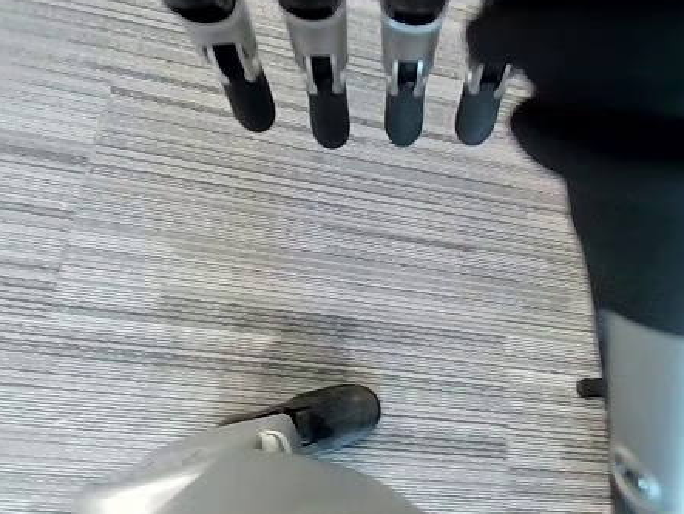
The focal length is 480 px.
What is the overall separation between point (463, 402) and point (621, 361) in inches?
22.41

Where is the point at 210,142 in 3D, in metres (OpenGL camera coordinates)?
(-0.166, 0.145, -0.648)

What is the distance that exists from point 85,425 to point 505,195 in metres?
0.610

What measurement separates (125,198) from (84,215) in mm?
50

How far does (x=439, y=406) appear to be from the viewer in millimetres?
610

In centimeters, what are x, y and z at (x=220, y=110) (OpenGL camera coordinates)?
(-15.7, 19.0, -66.1)

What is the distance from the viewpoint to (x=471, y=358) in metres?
0.631

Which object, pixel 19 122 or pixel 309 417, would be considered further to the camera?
pixel 19 122

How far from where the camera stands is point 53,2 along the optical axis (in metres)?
0.667

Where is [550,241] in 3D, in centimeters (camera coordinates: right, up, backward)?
(30.5, 2.3, -68.9)

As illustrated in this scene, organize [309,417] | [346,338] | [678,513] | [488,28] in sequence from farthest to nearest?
[346,338] → [309,417] → [678,513] → [488,28]

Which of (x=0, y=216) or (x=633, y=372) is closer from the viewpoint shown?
(x=633, y=372)

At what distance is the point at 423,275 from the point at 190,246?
0.301 meters

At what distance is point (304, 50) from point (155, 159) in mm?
535

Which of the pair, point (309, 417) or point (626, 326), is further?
point (309, 417)

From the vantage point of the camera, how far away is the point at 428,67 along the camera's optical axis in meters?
0.160

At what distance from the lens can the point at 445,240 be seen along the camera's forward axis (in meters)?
0.664

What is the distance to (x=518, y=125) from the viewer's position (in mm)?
71

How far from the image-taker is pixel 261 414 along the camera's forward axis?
0.554m

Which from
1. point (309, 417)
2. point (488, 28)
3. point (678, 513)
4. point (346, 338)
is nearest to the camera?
point (488, 28)

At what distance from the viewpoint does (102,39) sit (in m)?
0.664

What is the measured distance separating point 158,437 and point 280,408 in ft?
0.477

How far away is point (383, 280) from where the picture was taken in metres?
0.638
